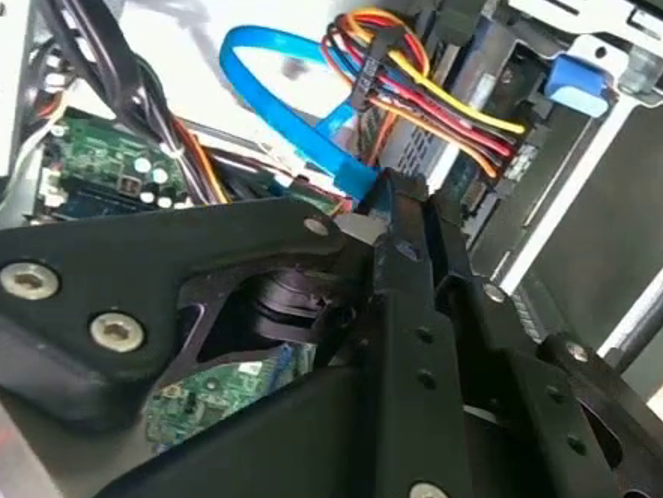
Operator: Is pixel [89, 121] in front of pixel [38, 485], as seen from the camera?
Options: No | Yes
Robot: No
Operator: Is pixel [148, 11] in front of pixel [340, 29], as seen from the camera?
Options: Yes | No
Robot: No
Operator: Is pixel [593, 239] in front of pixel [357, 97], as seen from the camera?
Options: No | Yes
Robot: No
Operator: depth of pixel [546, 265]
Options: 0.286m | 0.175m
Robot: 0.286m
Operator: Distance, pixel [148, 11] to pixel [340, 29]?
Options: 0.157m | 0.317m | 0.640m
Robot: 0.157m
